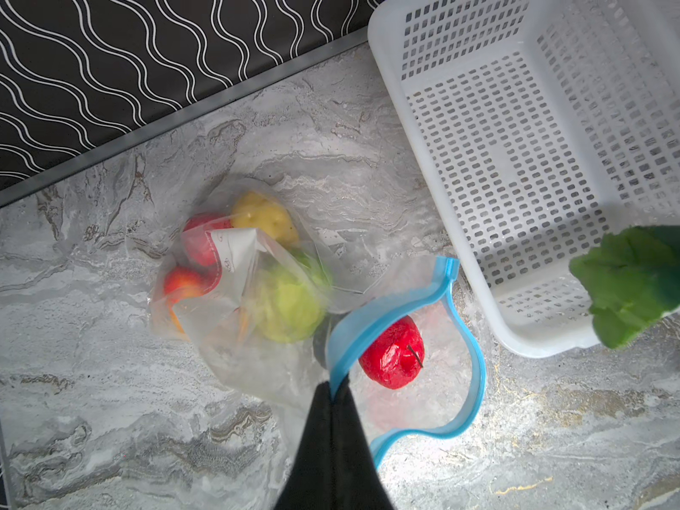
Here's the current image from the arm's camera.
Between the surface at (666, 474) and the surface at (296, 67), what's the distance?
636 millimetres
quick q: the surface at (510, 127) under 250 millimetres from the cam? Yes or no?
no
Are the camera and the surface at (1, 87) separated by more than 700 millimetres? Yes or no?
no
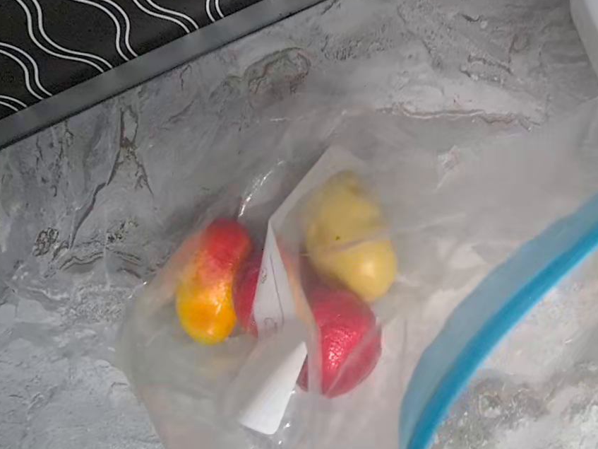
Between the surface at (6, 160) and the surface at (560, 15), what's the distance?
458 millimetres
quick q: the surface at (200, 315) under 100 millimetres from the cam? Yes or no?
no
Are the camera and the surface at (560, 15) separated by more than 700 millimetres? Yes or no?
no
